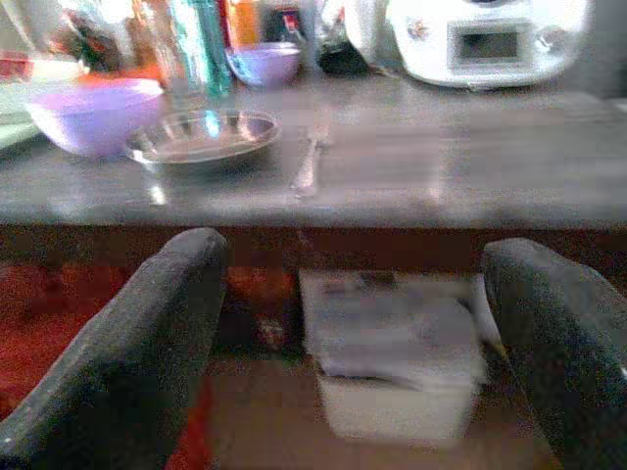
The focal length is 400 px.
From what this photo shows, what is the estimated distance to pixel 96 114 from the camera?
0.381 metres

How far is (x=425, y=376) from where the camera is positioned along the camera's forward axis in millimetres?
711

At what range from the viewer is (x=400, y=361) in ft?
2.361

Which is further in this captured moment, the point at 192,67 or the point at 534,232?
the point at 192,67

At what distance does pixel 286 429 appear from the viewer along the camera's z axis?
88.3 centimetres

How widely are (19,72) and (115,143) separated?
262 mm

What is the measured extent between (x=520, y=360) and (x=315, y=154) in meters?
0.330

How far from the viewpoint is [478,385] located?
68.5 centimetres

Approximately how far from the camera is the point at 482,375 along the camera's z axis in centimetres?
68.5

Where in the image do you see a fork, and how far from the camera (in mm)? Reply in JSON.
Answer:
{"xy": [312, 162], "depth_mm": 377}

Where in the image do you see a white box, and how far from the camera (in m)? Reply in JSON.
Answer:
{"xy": [393, 362], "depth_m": 0.733}

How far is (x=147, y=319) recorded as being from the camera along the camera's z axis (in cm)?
6.3

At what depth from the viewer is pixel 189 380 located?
7.4 cm

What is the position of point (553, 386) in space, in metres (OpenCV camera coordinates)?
(0.043, 0.028, 0.071)

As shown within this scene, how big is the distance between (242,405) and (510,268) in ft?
3.171

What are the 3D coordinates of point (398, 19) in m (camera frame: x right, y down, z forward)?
(0.130, -0.320, 0.610)

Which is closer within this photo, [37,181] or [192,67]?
[37,181]

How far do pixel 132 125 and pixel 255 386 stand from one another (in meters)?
0.762

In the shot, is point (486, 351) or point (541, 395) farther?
point (486, 351)
